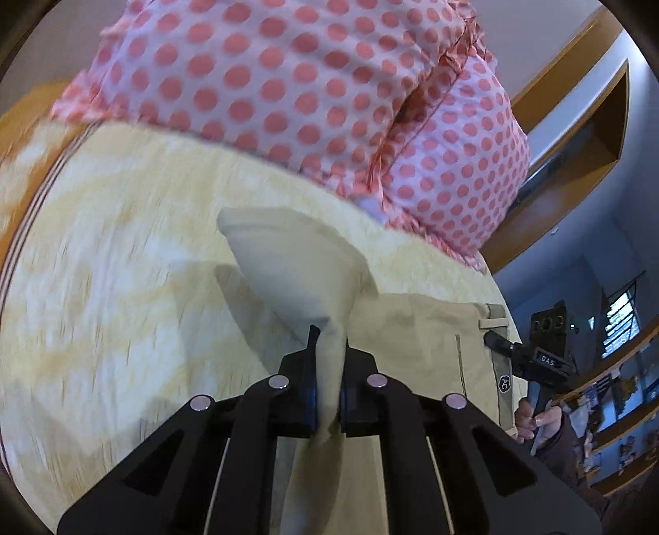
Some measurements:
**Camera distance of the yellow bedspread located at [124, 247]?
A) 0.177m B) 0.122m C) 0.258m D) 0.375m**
B

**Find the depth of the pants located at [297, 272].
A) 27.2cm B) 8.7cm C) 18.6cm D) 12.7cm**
D

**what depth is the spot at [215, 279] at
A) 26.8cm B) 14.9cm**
B

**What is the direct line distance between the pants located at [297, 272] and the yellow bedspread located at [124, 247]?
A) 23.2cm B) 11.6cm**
B

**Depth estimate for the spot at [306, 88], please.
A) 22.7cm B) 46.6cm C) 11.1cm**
A

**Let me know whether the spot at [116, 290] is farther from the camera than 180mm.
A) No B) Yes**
A

